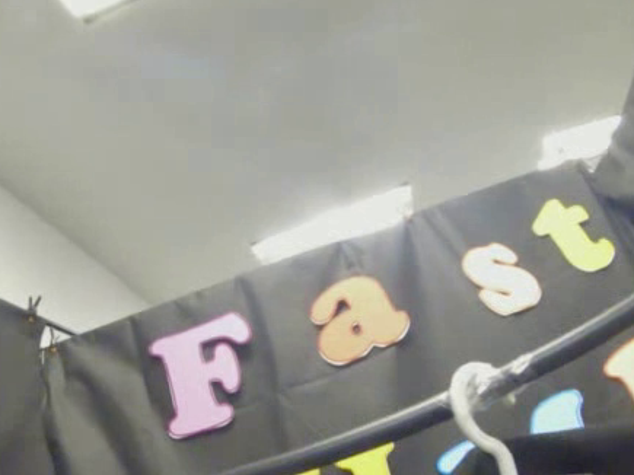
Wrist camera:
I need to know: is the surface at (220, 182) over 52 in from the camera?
Yes
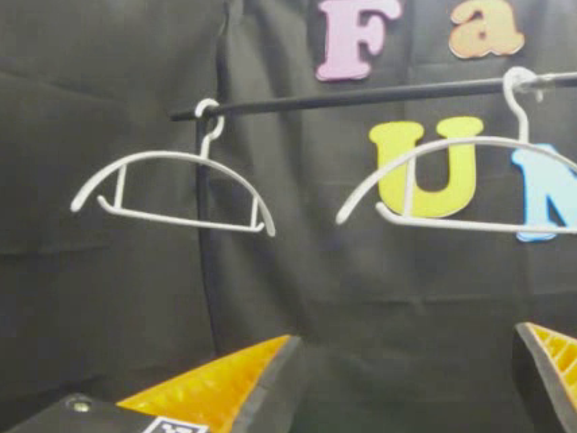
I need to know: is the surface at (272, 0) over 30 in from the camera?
Yes
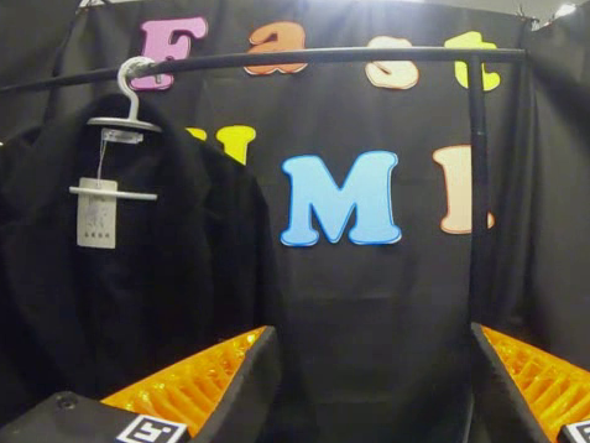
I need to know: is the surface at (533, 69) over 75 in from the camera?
No
